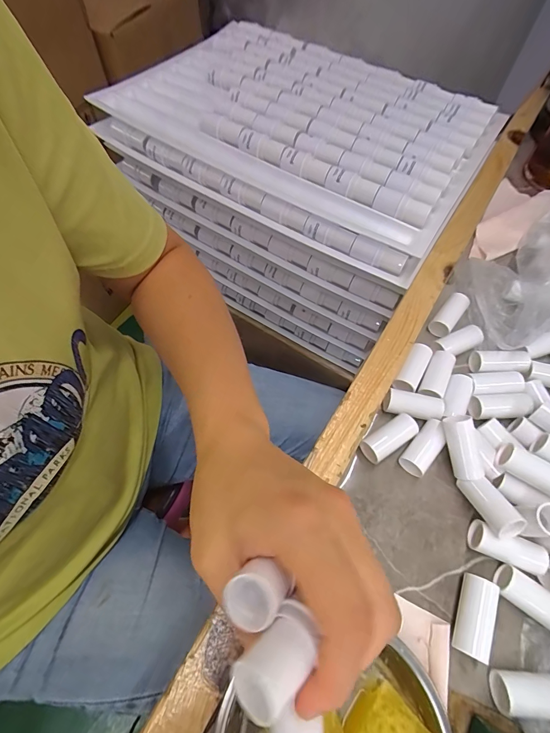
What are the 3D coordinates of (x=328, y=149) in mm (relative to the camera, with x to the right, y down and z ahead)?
(60, -242, 386)

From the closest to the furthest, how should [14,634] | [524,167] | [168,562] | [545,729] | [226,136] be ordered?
[545,729], [14,634], [168,562], [226,136], [524,167]

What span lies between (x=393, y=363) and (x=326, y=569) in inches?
8.01

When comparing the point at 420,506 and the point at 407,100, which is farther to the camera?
the point at 407,100

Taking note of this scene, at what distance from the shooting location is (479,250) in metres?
0.401

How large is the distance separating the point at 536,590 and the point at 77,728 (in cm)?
91.6

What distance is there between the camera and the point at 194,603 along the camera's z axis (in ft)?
1.078

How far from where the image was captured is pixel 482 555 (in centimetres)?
25.4

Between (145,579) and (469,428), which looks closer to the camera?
(469,428)

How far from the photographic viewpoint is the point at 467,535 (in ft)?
0.853

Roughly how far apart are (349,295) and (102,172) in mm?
278

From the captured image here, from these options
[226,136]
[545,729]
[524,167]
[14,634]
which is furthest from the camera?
[524,167]

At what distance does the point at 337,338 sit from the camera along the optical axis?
0.500 m

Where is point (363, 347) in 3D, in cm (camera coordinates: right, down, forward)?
(12.6, -2.7, 49.0)

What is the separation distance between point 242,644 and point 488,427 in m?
0.239

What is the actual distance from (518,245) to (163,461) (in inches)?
19.05

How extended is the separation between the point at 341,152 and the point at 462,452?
33.5 cm

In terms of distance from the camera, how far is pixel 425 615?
23.6 cm

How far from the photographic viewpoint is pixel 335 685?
0.122 metres

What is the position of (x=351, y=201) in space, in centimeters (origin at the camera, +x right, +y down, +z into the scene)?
(8.2, -17.7, 37.1)

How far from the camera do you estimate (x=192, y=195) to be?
1.468 feet

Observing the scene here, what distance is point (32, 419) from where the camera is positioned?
0.730 ft
